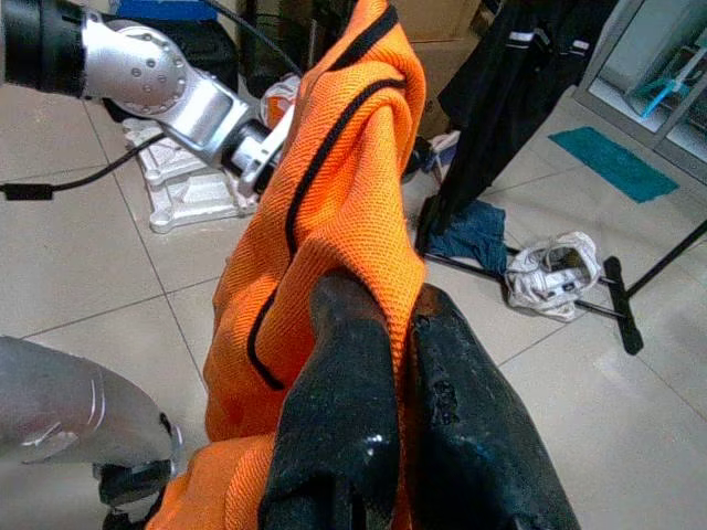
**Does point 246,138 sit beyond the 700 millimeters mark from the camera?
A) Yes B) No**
B) No

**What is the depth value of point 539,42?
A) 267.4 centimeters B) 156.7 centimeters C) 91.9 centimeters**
C) 91.9 centimeters

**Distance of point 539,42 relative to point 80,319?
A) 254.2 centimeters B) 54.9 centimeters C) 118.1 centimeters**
C) 118.1 centimeters

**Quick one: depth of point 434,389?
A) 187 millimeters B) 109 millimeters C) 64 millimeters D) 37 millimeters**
C) 64 millimeters

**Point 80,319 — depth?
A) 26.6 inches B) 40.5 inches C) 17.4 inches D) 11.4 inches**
B) 40.5 inches

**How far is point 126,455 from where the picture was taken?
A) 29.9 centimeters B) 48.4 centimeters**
B) 48.4 centimeters

